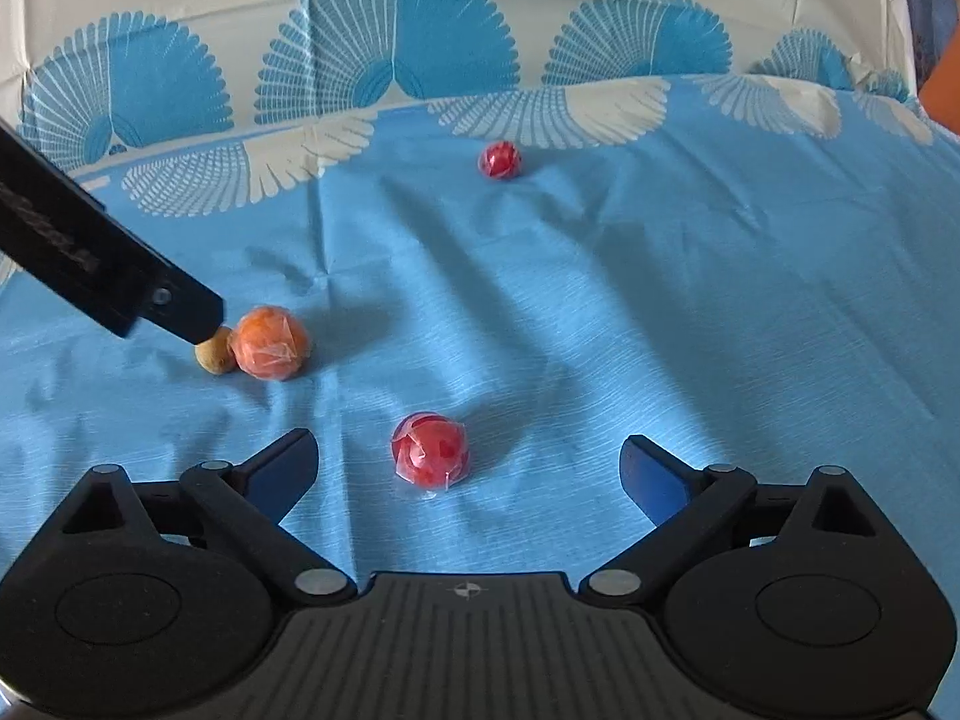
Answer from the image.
Suppose a half-photo thumbnail must exclude the part of the cloth at <673, 308>. Which half, right or left, should it show? Answer: left
Sweeping your eyes right to left across the picture, which one do you see second, the red fruit at <430, 450> or the tan fruit at <214, 358>? Answer: the tan fruit
A crop window starts centred on the image; to move it farther from the cloth at <673, 308>, should it slide left or right? Answer: left
If this photo were flipped left-to-right, would the tan fruit at <214, 358> be to the right or left of the red fruit at <430, 450>? Answer: right
